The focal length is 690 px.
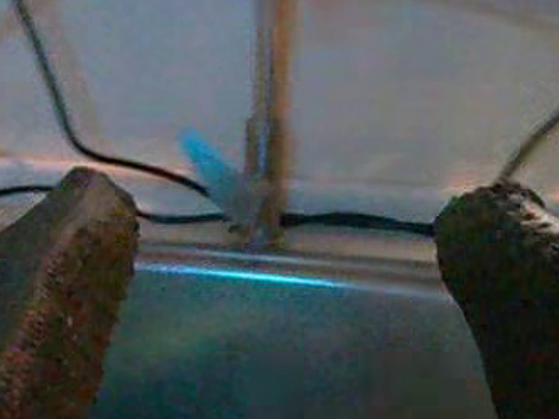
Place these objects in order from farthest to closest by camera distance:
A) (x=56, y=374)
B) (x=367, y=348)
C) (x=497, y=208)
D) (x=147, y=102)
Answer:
(x=147, y=102) → (x=367, y=348) → (x=497, y=208) → (x=56, y=374)

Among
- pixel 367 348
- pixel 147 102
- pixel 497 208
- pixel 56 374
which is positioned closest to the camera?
pixel 56 374

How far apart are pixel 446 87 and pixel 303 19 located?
0.113 meters

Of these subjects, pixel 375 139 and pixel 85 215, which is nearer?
pixel 85 215

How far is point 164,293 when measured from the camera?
1.453 ft

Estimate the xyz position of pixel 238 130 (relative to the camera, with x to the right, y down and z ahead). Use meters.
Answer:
(-0.030, -0.058, 0.496)

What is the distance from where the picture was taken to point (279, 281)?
43.5 cm

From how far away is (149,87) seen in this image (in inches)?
19.49

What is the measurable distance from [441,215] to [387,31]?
1.286 feet

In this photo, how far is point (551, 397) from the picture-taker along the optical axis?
0.078 m

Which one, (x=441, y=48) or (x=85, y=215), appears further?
(x=441, y=48)

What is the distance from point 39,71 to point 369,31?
24.8cm

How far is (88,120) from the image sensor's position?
508 millimetres

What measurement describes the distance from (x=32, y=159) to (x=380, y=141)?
0.886ft

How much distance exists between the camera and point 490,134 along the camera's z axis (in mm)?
493

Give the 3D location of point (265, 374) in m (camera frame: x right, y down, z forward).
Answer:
(-0.009, 0.105, 0.446)

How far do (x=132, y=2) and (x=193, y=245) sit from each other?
18.1 cm

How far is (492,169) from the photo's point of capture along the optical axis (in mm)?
501

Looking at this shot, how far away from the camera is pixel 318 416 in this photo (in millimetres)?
448

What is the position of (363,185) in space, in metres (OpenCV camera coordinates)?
(0.063, -0.019, 0.515)

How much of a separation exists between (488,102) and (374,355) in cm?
19.7

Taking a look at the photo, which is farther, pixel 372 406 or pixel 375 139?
pixel 375 139

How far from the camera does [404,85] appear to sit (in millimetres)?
489
